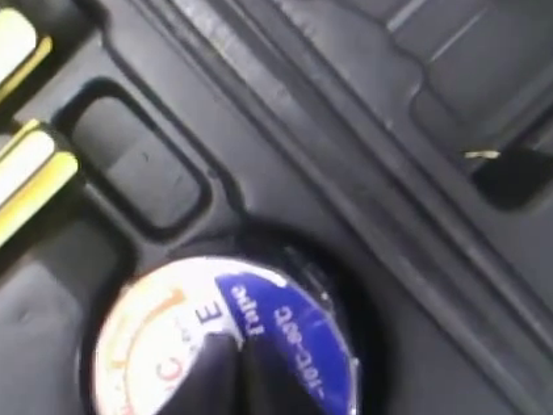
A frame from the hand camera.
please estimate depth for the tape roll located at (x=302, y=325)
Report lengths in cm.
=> 11.3
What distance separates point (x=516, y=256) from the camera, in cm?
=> 12.8
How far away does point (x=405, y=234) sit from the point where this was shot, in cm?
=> 12.5
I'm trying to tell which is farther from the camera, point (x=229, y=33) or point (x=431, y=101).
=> point (x=431, y=101)
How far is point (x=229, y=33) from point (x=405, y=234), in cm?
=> 5.0
